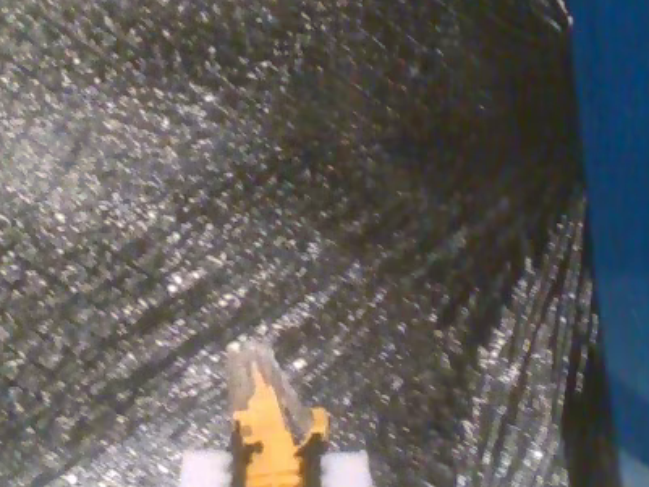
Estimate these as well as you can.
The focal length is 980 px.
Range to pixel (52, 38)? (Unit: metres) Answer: 0.325 meters
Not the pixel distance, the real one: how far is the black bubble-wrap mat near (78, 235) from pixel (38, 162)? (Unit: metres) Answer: 0.027 meters
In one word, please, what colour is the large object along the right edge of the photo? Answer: Blue
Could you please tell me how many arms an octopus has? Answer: Eight arms
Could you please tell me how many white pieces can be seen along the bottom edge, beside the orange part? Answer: Two
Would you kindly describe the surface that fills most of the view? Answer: A shiny, black textured surface
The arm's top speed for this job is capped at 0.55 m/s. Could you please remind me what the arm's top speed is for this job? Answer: 0.55 m/s
